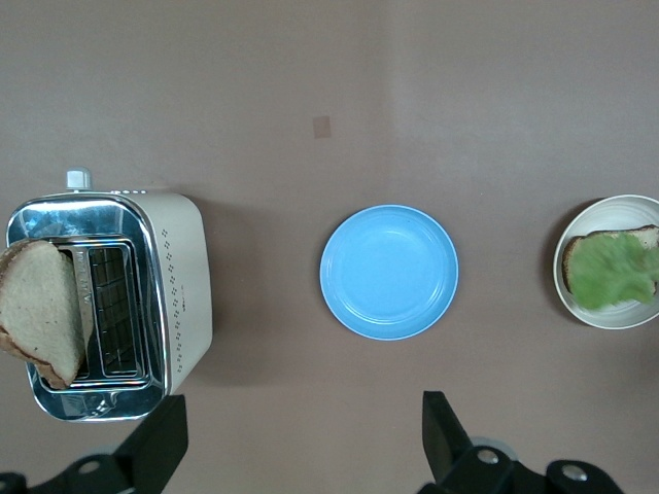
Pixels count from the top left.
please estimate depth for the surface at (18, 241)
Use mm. about 377 mm
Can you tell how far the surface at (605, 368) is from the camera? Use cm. about 62 cm
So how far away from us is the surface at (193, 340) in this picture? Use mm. about 496 mm
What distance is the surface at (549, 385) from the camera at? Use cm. about 62 cm
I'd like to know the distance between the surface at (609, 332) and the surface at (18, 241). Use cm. about 78 cm
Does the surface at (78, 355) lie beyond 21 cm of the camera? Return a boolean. true
